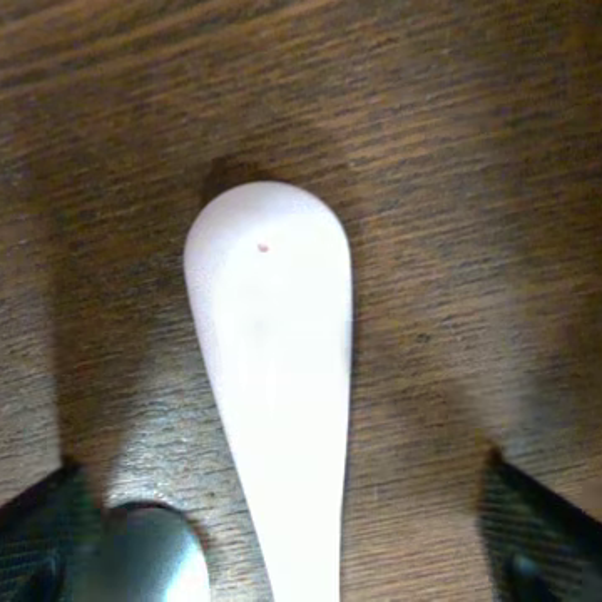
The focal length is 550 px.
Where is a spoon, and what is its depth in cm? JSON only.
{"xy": [266, 253], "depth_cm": 7.4}
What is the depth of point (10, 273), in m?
0.079
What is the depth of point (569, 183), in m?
0.073
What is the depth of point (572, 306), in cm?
8.1
